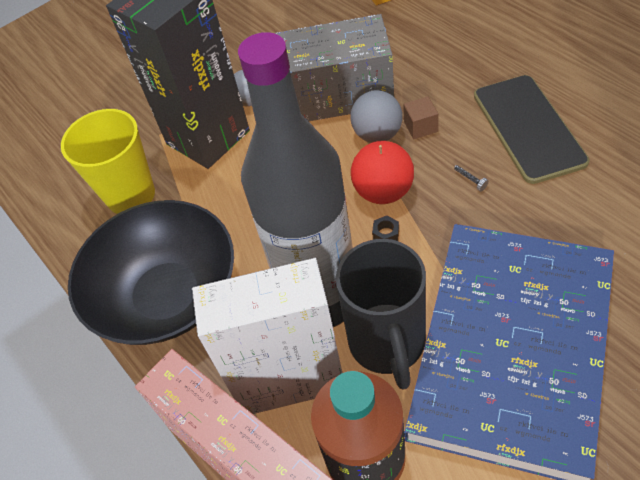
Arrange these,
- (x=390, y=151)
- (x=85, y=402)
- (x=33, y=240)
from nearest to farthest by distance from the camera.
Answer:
(x=390, y=151) < (x=33, y=240) < (x=85, y=402)

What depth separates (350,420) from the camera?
0.48 metres

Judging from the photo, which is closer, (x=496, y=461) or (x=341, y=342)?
(x=496, y=461)

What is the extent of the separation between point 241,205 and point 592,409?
0.40 meters

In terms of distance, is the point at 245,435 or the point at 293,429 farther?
the point at 293,429

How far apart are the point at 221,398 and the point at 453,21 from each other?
58.7cm

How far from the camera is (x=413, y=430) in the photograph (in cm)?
56.7

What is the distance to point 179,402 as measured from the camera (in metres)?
0.53

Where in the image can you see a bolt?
(477, 181)

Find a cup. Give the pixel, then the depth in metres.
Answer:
[102,144], 0.753 metres

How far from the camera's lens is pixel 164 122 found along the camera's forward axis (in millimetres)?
775

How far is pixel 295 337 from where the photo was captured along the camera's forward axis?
1.709 ft

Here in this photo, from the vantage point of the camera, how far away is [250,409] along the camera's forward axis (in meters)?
0.61

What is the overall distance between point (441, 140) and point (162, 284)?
338mm

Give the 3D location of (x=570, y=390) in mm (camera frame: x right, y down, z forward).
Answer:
(204, 122, 570)

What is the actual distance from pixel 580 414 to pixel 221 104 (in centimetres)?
46.6

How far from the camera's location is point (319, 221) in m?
0.53

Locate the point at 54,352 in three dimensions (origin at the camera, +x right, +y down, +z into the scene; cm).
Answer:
(-58.2, 24.6, 153.5)

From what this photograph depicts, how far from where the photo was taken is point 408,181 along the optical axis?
0.70m
